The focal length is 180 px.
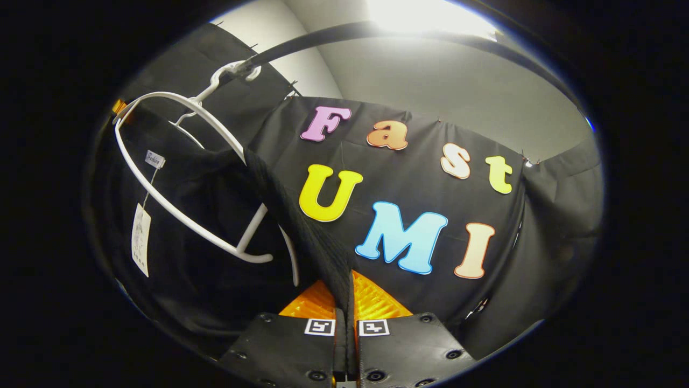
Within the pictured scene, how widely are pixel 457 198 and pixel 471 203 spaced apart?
0.262 feet

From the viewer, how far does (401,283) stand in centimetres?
58.7

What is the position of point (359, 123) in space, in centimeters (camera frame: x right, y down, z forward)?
(8.2, -49.5, 91.7)

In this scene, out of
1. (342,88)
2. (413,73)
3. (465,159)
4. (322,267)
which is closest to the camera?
(322,267)

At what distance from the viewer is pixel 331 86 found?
2.095 meters

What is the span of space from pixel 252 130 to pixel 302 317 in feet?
3.978

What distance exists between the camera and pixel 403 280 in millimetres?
589

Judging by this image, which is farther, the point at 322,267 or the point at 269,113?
the point at 269,113

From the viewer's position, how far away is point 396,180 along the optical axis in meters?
0.752

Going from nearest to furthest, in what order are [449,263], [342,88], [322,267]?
[322,267]
[449,263]
[342,88]

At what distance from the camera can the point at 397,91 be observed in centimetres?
187.0

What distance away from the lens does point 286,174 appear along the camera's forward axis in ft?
2.915

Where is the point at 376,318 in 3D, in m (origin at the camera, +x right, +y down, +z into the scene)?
(0.016, 0.073, 0.070)

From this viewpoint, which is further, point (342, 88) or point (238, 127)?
point (342, 88)

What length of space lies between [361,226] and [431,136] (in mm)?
660

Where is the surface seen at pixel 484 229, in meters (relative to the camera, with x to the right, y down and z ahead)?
(0.602, 0.156, 0.561)

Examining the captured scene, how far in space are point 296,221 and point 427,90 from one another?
7.896ft

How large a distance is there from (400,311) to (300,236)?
0.281 ft

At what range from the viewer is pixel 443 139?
78.3 centimetres

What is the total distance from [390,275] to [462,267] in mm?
308

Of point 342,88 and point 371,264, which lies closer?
point 371,264

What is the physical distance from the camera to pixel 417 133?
826 millimetres

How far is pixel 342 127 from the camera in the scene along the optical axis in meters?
0.927
